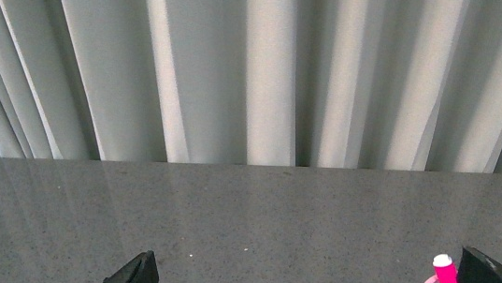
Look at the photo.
> How far does the pink pen at (446, 271) sit from the gripper fingertips? Report lengths in centimeters.
around 20.9 cm
